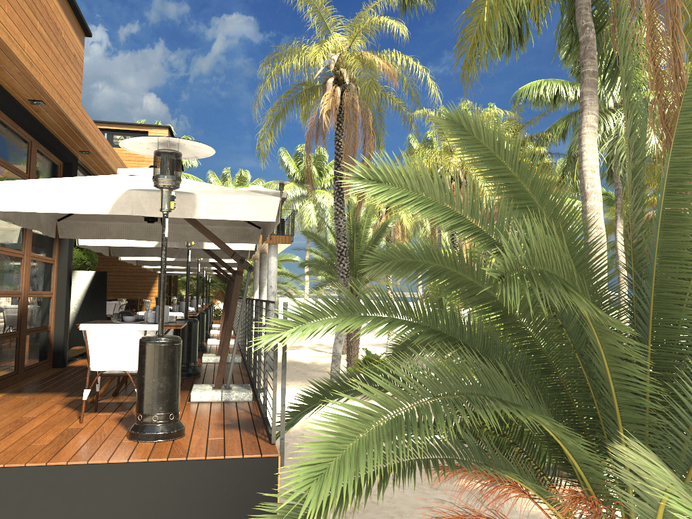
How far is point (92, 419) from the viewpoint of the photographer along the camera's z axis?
4.88m

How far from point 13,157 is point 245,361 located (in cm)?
435

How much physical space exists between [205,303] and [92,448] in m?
15.4

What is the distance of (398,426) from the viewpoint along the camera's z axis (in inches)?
109

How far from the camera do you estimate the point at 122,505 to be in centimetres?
370

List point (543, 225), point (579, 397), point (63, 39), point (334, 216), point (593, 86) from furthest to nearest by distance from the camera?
point (334, 216)
point (593, 86)
point (63, 39)
point (543, 225)
point (579, 397)

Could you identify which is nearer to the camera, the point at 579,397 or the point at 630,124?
the point at 630,124

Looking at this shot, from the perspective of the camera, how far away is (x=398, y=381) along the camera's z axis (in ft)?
9.62

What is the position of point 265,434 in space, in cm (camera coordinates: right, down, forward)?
(-60, 139, 448)

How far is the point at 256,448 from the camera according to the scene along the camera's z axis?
4057 millimetres

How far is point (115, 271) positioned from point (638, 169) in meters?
19.8

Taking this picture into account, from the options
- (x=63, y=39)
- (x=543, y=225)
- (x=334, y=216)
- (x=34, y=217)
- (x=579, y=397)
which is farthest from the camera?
(x=334, y=216)

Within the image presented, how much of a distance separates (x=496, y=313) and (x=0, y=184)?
401cm

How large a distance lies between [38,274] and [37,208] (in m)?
3.15

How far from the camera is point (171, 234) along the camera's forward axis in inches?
285

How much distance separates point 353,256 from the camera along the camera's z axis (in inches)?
811

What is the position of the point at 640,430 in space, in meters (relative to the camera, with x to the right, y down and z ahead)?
(1.92, 1.19, 3.92)

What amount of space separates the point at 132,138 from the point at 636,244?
11.6 ft

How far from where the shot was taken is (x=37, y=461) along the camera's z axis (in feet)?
12.0

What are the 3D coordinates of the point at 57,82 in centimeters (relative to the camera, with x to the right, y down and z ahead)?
(-298, -171, 618)

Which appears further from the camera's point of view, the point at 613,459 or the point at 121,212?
the point at 121,212

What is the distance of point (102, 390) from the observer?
5.68 meters
